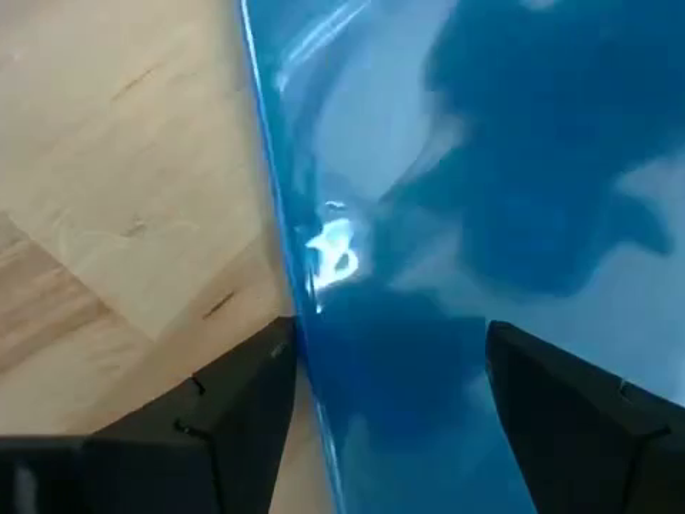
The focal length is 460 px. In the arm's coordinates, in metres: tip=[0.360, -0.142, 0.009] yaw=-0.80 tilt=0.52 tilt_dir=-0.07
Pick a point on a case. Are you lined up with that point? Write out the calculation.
Case: pixel (505, 172)
Where the gripper would land: (381, 337)
Error right in the image: about 0.037 m
Error up in the image: about 0.044 m
Image right, in the arm's axes = (cos(yaw), sin(yaw)) = (cos(-0.80), sin(-0.80)) = (0.697, -0.717)
Image up, in the arm's axes = (-sin(yaw), cos(yaw)) = (0.717, 0.697)
Move = error right * image right + error up * image up = 0.037 * (0.697, -0.717) + 0.044 * (0.717, 0.697) = (0.057, 0.004) m
Target = tip + move = (0.360, -0.142) + (0.057, 0.004) = (0.417, -0.138) m
Distance to move = sqrt(0.057^2 + 0.004^2) = 0.057 m
Lined up (within 0.02 m)? 0.057 >= 0.02, so no
